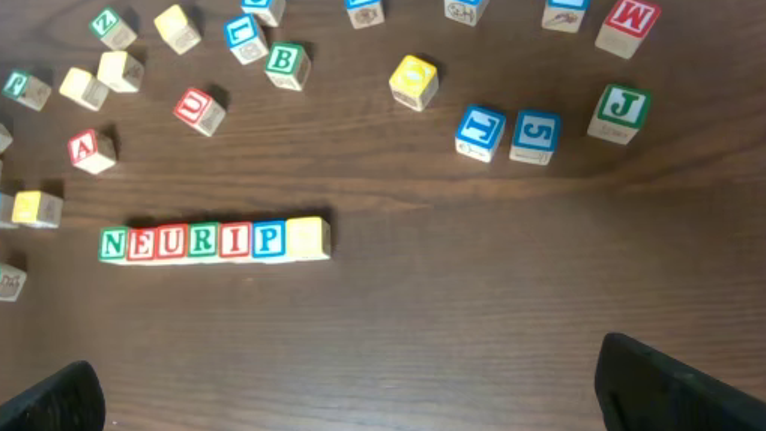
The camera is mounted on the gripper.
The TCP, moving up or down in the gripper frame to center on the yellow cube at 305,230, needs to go 10.5 centimeters down.
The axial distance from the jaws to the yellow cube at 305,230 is 28.0 centimeters.
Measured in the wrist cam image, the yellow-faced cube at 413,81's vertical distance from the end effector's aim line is 0.3 centimeters up.
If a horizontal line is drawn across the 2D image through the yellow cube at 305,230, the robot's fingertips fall below it.
